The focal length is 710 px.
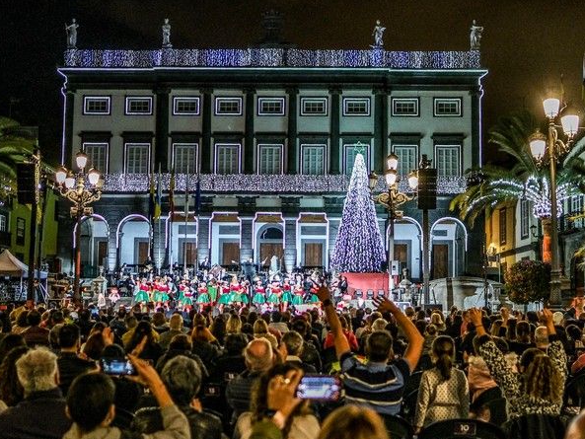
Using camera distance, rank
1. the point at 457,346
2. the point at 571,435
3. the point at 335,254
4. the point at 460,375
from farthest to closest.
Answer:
the point at 335,254 → the point at 457,346 → the point at 460,375 → the point at 571,435

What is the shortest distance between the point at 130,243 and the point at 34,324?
38.1 metres

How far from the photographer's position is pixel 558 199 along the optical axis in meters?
40.2

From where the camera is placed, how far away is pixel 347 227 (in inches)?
1324

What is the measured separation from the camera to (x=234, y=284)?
27.4 meters

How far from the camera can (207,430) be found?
5149 millimetres

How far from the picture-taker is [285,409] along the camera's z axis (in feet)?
10.6

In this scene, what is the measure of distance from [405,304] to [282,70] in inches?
936

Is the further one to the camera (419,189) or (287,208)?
(287,208)

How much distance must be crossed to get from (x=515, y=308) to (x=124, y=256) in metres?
27.9

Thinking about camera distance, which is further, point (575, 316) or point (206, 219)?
point (206, 219)

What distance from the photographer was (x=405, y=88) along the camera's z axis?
47806 millimetres

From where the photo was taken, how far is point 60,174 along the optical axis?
76.1 feet

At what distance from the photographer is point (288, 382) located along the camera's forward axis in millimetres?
3369

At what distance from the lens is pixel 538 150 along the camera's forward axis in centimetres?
1762

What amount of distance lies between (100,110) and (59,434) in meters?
45.9

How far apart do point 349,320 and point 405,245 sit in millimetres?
34544

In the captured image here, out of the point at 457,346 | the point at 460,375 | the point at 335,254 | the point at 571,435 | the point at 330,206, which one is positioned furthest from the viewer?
the point at 330,206

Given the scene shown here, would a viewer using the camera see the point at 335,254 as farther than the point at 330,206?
No

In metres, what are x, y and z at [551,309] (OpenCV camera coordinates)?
(6.99, 2.42, 18.81)

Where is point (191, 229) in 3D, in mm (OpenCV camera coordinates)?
(-6801, 688, 48207)

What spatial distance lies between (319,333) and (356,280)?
17.1 metres

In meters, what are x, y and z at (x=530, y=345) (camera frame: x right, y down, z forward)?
(3.34, 1.77, 9.77)
